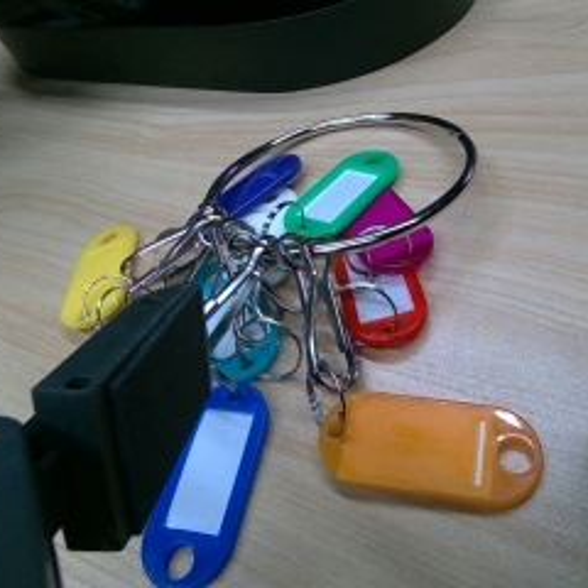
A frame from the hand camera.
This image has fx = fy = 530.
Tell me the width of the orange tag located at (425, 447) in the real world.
Best guess: 2.1 centimetres.
